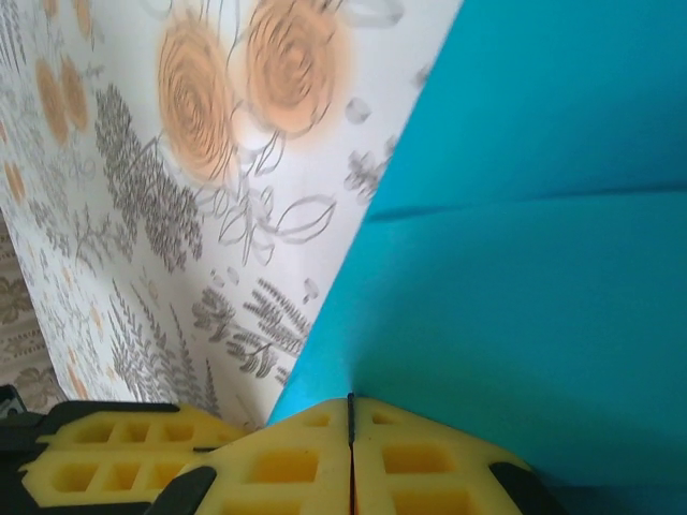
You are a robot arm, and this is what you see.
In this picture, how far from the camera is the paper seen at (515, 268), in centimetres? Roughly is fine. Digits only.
6
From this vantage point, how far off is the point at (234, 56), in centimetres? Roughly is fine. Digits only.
9
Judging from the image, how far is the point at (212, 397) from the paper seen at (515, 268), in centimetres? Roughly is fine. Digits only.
14
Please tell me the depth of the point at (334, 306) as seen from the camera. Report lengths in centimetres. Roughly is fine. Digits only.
9
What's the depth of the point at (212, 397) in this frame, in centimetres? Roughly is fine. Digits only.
16
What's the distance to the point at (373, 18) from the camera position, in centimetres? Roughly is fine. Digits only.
6
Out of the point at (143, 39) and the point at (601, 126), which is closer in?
point at (601, 126)
